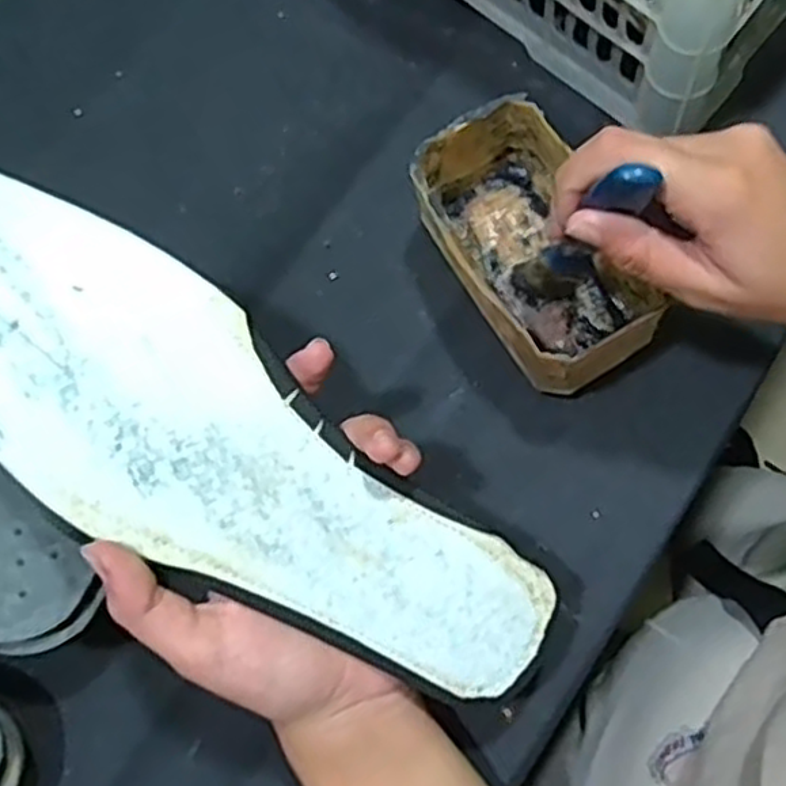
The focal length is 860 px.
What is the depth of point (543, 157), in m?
0.371
